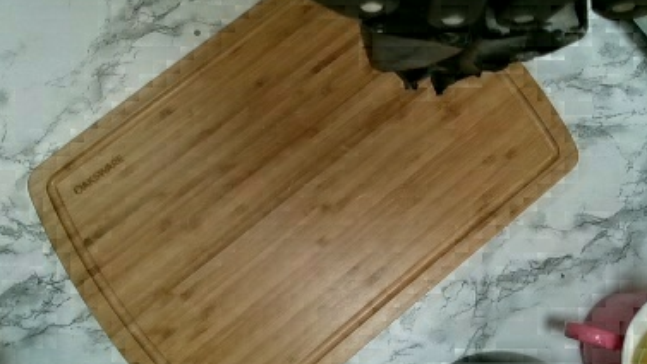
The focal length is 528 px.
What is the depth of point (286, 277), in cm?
44.6
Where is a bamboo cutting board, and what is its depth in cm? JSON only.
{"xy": [304, 202], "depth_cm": 45.6}
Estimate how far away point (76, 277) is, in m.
0.449
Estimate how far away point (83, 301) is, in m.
0.450
